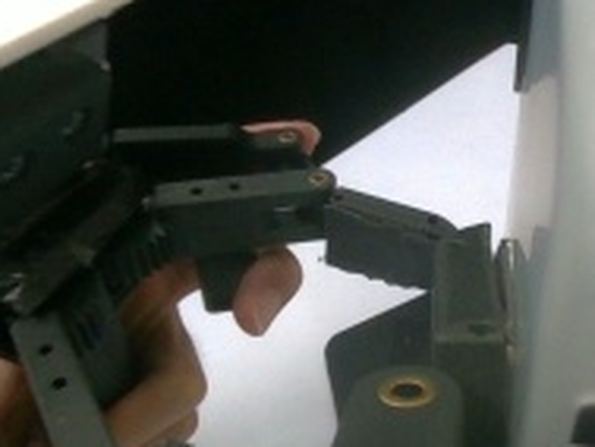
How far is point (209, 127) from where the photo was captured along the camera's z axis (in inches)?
8.36

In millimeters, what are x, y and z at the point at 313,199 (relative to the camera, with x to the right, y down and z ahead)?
(5, -7, 196)

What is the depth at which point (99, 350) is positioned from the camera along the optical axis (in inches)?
7.60

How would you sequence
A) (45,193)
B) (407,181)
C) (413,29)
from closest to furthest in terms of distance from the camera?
(45,193) < (407,181) < (413,29)

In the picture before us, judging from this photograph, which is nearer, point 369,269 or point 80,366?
point 80,366

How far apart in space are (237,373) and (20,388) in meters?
0.24

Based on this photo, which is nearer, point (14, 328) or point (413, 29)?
point (14, 328)

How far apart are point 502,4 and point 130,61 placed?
0.76m

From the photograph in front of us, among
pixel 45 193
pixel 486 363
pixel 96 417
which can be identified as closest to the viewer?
pixel 486 363

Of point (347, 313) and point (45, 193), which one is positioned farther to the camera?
point (347, 313)

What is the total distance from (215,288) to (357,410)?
0.15m

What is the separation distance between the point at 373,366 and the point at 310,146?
0.18 metres

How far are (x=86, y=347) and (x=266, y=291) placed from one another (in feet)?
0.17

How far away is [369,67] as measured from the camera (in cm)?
124.5

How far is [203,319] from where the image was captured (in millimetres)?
489

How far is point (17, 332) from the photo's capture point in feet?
0.54

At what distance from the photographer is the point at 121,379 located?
0.21 meters

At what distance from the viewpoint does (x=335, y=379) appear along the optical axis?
37.1cm

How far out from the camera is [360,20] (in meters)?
1.21

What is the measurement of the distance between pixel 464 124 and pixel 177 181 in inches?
14.77

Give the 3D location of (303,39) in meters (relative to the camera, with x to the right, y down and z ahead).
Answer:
(0.016, -0.304, 1.163)

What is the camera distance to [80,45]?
0.593 feet

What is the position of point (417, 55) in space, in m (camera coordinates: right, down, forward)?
(0.229, -0.320, 1.291)
